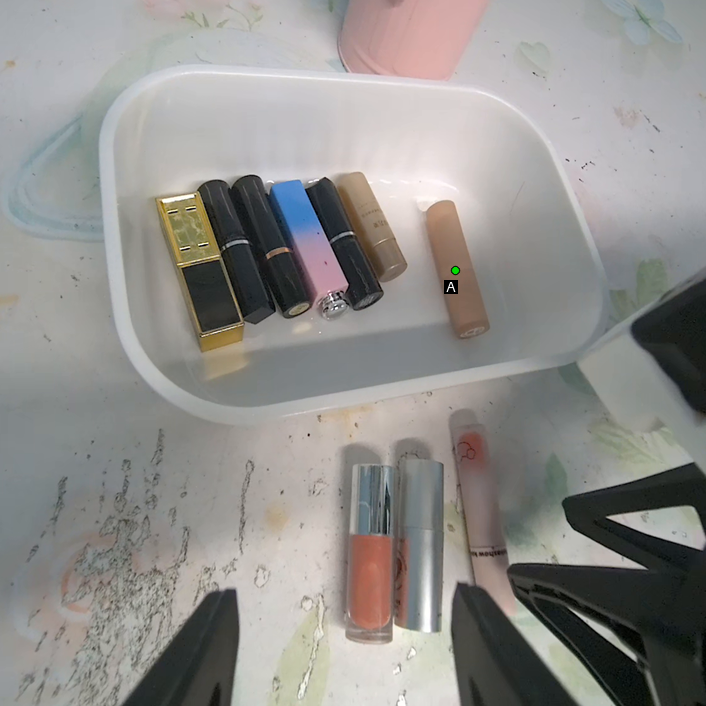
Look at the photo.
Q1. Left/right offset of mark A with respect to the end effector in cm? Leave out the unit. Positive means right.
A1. +7.1

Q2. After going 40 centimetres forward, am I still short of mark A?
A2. No

